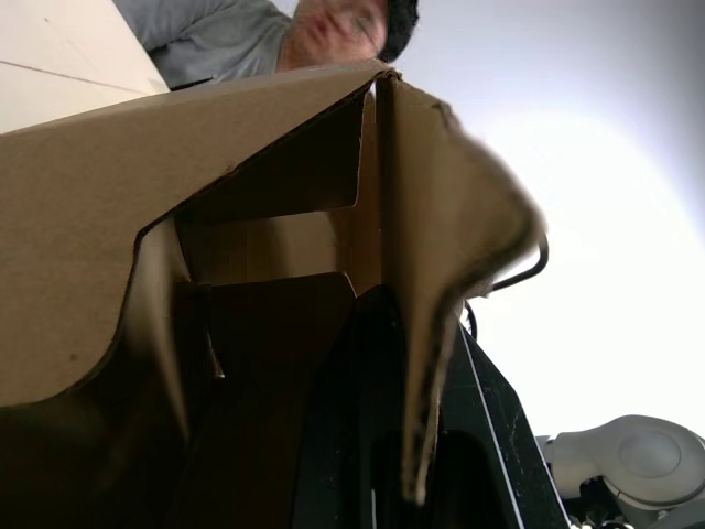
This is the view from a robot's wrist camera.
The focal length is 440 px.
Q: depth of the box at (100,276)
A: Roughly 5.6 cm
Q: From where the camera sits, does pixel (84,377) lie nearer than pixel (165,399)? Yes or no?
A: Yes
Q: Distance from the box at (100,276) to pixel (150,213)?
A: Roughly 1.0 cm
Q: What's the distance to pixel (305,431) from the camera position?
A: Roughly 6.2 cm
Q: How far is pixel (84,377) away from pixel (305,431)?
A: Roughly 2.9 cm
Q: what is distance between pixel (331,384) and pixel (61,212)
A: Roughly 4.5 cm
